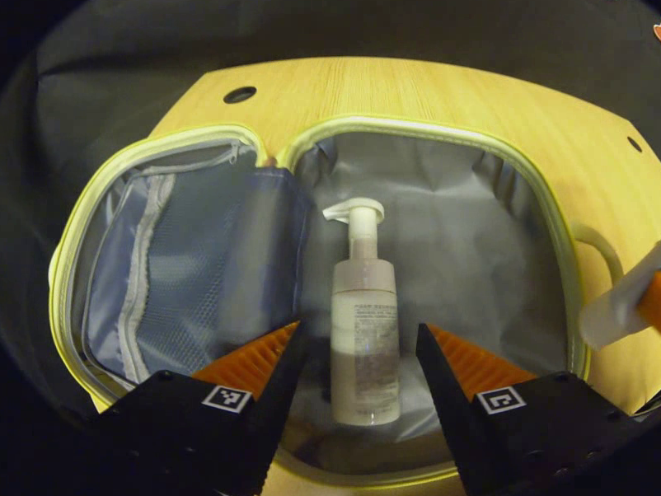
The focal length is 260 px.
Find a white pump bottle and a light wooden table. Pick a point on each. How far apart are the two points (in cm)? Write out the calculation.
White pump bottle: pixel (364, 334), depth ~ 13.5 cm
Light wooden table: pixel (462, 99), depth ~ 36.1 cm
Gap across the image ~ 33.8 cm
Depth gap = 36.1 - 13.5 = 22.6 cm
Distance = sqrt(gap across the image**2 + depth gap**2) = sqrt(33.8**2 + 22.6**2) = 40.7 cm
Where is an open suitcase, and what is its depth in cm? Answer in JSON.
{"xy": [413, 194], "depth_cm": 25.0}
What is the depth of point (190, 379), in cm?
6.6
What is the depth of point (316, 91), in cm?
35.7
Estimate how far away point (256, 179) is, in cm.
17.9
